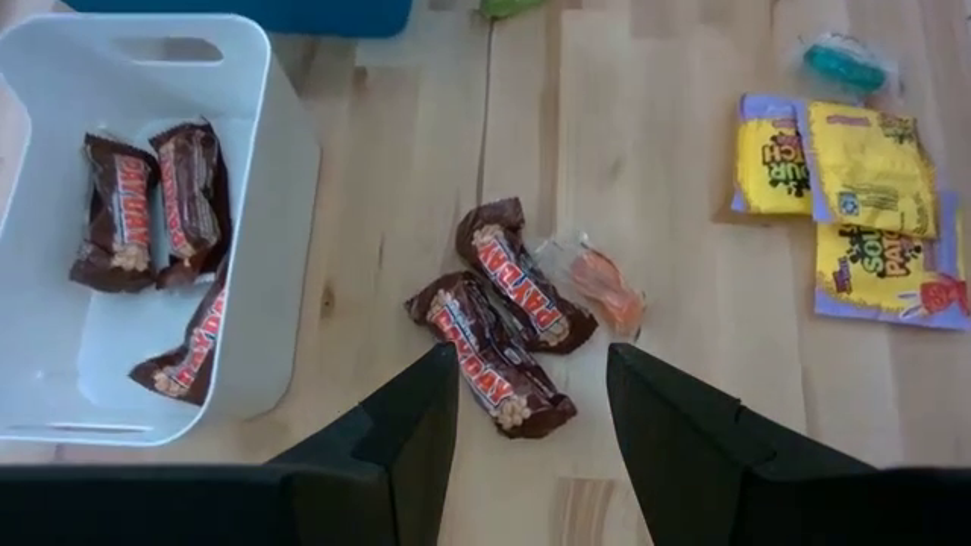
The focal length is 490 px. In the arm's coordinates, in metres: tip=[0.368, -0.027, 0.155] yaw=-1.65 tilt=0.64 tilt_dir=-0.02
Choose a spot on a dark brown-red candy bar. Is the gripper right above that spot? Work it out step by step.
Dark brown-red candy bar: pixel (510, 384)
Spot straight below the gripper: (524, 397)
Offset right in the image ≈ -0.006 m
Offset up in the image ≈ 0.006 m
Image right, in the arm's axes = (cos(yaw), sin(yaw)) = (cos(-1.65), sin(-1.65)) = (-0.079, -0.997)
Image up, in the arm's axes = (-sin(yaw), cos(yaw)) = (0.997, -0.079)
Move = offset right × image right + offset up × image up = -0.006 × (-0.079, -0.997) + 0.006 × (0.997, -0.079) = (0.006, 0.006) m
New position = tip + move = (0.368, -0.027) + (0.006, 0.006) = (0.374, -0.021) m
Length of the move = √(0.006² + 0.006²) = 0.008 m
Lined up (within 0.02 m)? 0.008 < 0.02, so yes
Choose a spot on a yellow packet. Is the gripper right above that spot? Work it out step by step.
Yellow packet: pixel (871, 172)
Spot straight below the gripper: (524, 397)
Offset right in the image ≈ 0.188 m
Offset up in the image ≈ 0.115 m
Image right, in the arm's axes = (cos(yaw), sin(yaw)) = (cos(-1.65), sin(-1.65)) = (-0.079, -0.997)
Image up, in the arm's axes = (-sin(yaw), cos(yaw)) = (0.997, -0.079)
Move = offset right × image right + offset up × image up = 0.188 × (-0.079, -0.997) + 0.115 × (0.997, -0.079) = (0.100, -0.197) m
New position = tip + move = (0.368, -0.027) + (0.100, -0.197) = (0.468, -0.224) m
Length of the move = √(0.100² + (-0.197)²) = 0.221 m
Lined up (within 0.02 m)? 0.221 ≥ 0.02, so no
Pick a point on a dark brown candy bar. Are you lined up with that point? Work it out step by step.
Dark brown candy bar: pixel (113, 264)
Spot straight below the gripper: (524, 397)
Offset right in the image ≈ -0.217 m
Offset up in the image ≈ 0.068 m
Image right, in the arm's axes = (cos(yaw), sin(yaw)) = (cos(-1.65), sin(-1.65)) = (-0.079, -0.997)
Image up, in the arm's axes = (-sin(yaw), cos(yaw)) = (0.997, -0.079)
Move = offset right × image right + offset up × image up = -0.217 × (-0.079, -0.997) + 0.068 × (0.997, -0.079) = (0.085, 0.211) m
New position = tip + move = (0.368, -0.027) + (0.085, 0.211) = (0.453, 0.184) m
Length of the move = √(0.085² + 0.211²) = 0.227 m
Lined up (within 0.02 m)? 0.227 ≥ 0.02, so no
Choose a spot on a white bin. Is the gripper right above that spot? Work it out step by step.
White bin: pixel (88, 76)
Spot straight below the gripper: (524, 397)
Offset right in the image ≈ -0.231 m
Offset up in the image ≈ 0.166 m
Image right, in the arm's axes = (cos(yaw), sin(yaw)) = (cos(-1.65), sin(-1.65)) = (-0.079, -0.997)
Image up, in the arm's axes = (-sin(yaw), cos(yaw)) = (0.997, -0.079)
Move = offset right × image right + offset up × image up = -0.231 × (-0.079, -0.997) + 0.166 × (0.997, -0.079) = (0.184, 0.217) m
New position = tip + move = (0.368, -0.027) + (0.184, 0.217) = (0.552, 0.190) m
Length of the move = √(0.184² + 0.217²) = 0.285 m
Lined up (within 0.02 m)? 0.285 ≥ 0.02, so no
